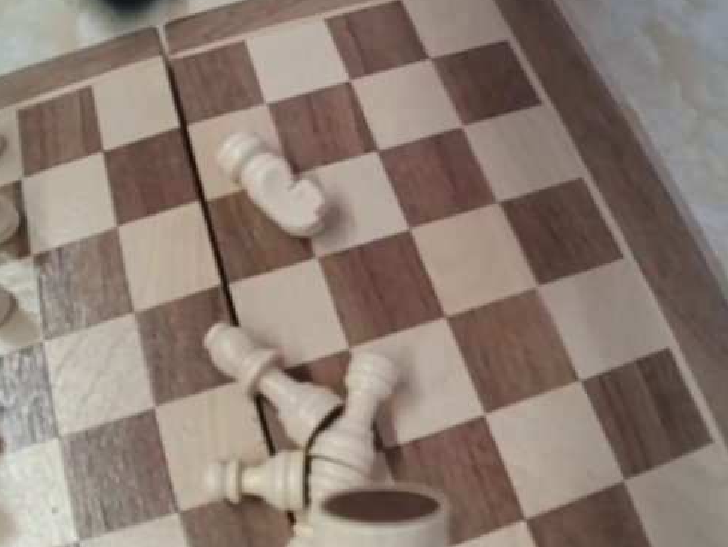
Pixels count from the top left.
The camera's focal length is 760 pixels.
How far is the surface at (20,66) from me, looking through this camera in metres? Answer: ~0.30 meters
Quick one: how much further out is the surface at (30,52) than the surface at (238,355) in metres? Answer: ~0.10 meters
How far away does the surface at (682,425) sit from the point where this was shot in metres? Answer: ~0.20 meters
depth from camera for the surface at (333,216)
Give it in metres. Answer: ~0.23 meters
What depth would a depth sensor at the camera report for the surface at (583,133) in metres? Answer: ~0.25 meters
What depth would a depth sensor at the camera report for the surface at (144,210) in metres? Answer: ~0.24 meters
